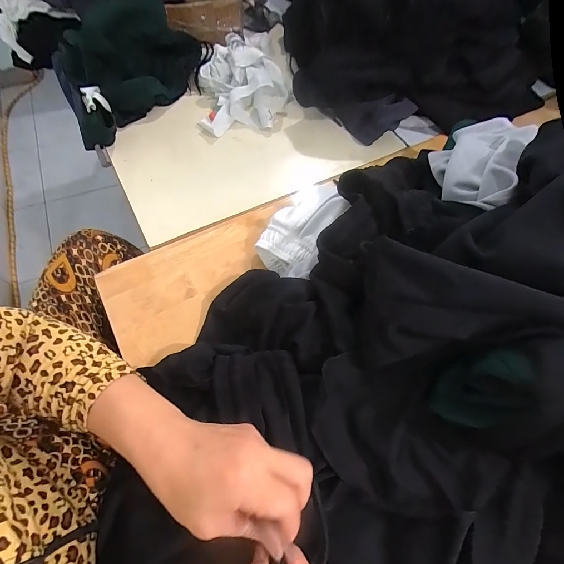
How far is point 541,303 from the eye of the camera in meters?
0.243

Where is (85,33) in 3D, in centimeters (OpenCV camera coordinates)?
(-34.7, -44.0, 55.1)

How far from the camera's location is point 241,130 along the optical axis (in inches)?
24.33

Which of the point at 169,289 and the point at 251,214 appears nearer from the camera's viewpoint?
the point at 169,289

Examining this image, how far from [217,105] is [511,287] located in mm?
638

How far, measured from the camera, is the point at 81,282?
466 millimetres

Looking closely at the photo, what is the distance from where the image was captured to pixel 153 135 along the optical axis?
585mm

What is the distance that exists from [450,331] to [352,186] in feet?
0.737

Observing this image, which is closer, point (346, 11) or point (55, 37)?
point (55, 37)

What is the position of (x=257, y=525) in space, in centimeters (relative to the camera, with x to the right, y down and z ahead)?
(-1.7, 16.3, 20.8)

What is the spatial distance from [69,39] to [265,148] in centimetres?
39.0

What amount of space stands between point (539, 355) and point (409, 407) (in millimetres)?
125

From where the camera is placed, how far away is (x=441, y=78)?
63.6cm

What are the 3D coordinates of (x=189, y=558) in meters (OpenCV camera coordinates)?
(-0.076, 0.228, 0.256)

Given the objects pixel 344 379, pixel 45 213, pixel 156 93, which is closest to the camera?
pixel 344 379

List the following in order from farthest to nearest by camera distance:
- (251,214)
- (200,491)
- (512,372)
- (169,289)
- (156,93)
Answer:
(156,93)
(251,214)
(169,289)
(512,372)
(200,491)

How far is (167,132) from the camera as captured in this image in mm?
602

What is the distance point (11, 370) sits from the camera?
0.861 ft

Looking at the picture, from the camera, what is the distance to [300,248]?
17.40 inches

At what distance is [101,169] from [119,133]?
891 millimetres

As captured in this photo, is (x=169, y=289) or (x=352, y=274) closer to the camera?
(x=352, y=274)

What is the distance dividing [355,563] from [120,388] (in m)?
0.271

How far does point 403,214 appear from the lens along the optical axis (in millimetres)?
368
